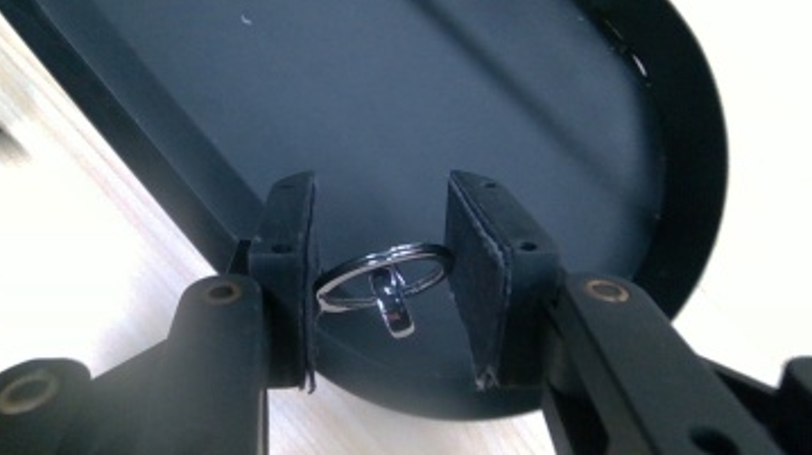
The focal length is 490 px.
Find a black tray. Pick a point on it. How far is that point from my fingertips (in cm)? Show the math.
Where the fingertips would meet: pixel (377, 211), depth ≈ 11.2 cm
Black tray: pixel (381, 50), depth ≈ 17.6 cm
Ahead = object depth − fingertip depth = 17.6 − 11.2 = 6.4 cm
Right of the fingertips ≈ 0.6 cm
Down from the fingertips ≈ -5.4 cm
Total distance = √(ahead² + right² + down²) = √(6.4² + 0.6² + (-5.4)²) = 8.4 cm
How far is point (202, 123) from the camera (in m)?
0.181
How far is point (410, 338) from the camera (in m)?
0.177
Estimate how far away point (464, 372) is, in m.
0.175
